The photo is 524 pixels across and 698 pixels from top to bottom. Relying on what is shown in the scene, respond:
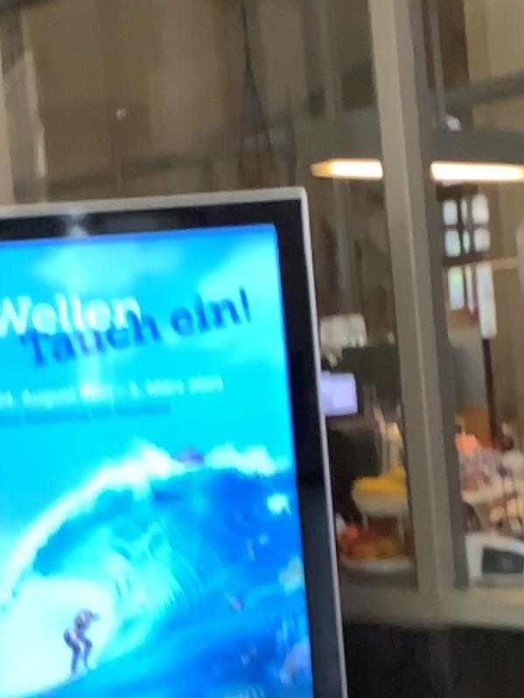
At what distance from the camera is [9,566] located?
108 inches

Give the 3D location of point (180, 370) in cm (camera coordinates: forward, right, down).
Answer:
(276, -16, 4)

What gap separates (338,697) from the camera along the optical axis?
2.97 m

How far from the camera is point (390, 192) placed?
2891 mm

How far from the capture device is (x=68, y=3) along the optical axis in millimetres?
3972

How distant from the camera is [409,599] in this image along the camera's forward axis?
9.55 feet

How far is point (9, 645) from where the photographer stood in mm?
2748

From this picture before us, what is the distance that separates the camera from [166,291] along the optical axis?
109 inches

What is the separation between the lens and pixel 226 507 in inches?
109

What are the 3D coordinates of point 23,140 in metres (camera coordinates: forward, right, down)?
(3.25, -0.54, -0.47)

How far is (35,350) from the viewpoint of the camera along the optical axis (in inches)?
109
